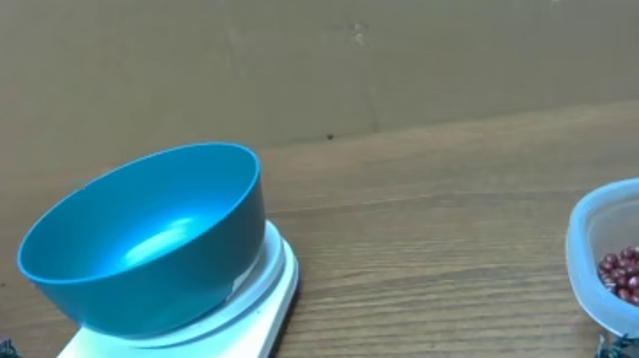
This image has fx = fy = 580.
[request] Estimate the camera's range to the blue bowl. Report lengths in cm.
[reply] 46.6
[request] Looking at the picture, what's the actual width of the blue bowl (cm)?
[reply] 13.7
